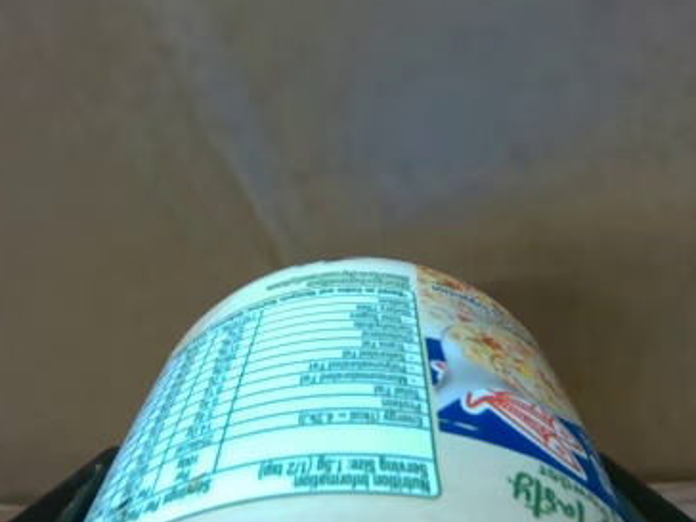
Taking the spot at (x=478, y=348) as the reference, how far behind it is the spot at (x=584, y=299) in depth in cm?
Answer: 9.2 centimetres
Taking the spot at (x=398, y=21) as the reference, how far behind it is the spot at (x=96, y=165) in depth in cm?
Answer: 4.2 centimetres
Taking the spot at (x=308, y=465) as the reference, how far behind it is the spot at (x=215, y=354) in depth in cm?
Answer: 2.0 centimetres
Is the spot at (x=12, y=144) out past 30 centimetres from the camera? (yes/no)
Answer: no
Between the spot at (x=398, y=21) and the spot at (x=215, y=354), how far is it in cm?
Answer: 8.9 centimetres
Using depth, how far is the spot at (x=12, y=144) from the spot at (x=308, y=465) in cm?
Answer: 15.9 centimetres
